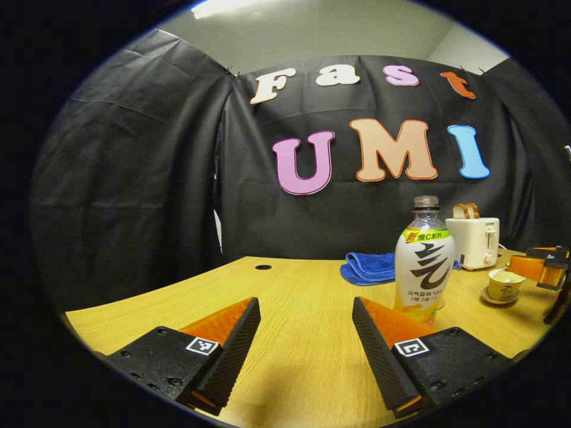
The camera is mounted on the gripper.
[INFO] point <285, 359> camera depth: 16.2 centimetres.
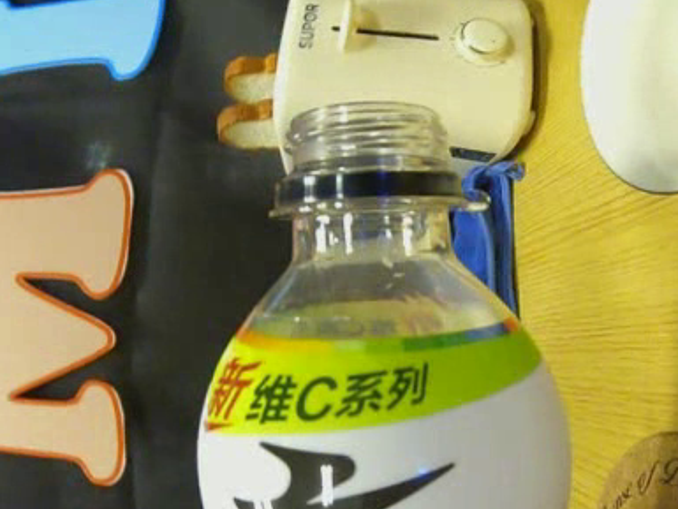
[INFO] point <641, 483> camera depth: 18.0 centimetres.
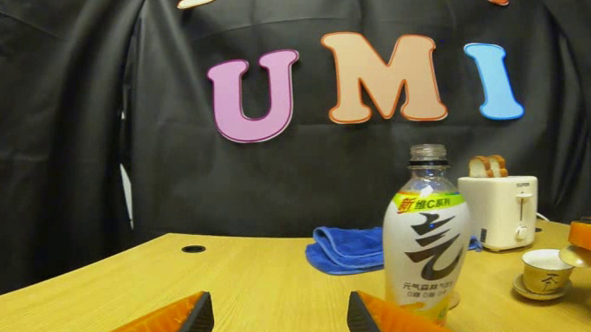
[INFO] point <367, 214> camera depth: 75.7 centimetres.
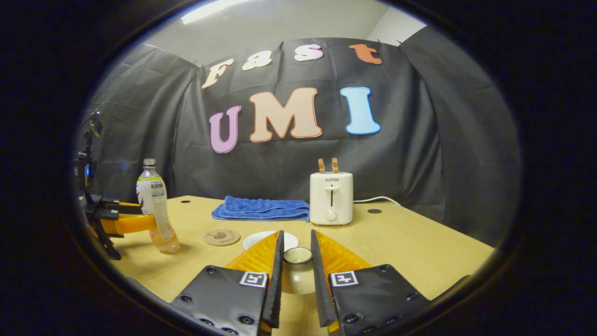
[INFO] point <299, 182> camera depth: 76.0 centimetres.
